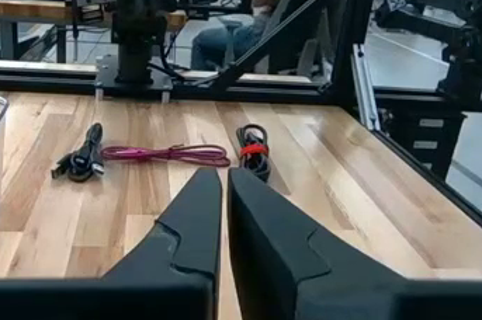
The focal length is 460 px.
**Where's the red strap relative to the claw, left or right?**
Right.

**What forward distance along the approach axis separates the fingertips from the red strap? Round it. Don't use digits.**
Fifteen inches.

